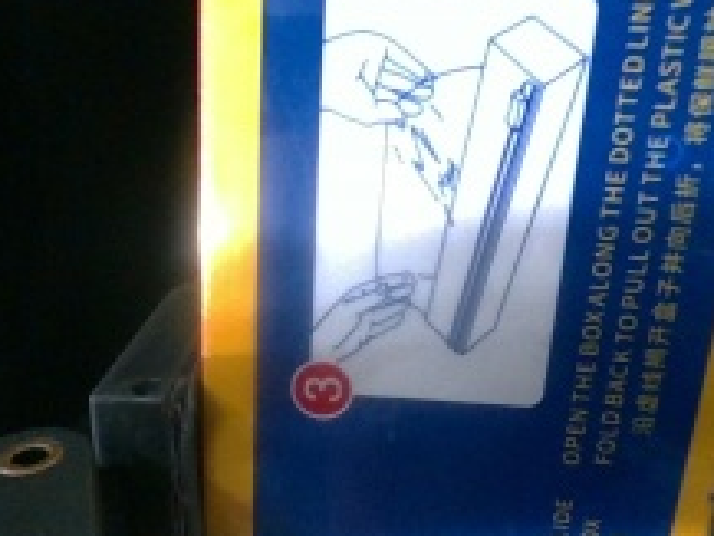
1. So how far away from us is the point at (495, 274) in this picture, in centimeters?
About 7.3 centimeters.
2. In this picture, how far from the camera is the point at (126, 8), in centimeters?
83.4 centimeters, roughly.
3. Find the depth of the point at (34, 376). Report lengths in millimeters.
Roughly 889 millimeters from the viewpoint.
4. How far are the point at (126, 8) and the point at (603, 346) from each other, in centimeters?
Just about 87.0 centimeters.
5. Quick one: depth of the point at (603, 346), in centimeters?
That's 7.4 centimeters.
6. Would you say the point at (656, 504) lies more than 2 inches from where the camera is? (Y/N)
Y
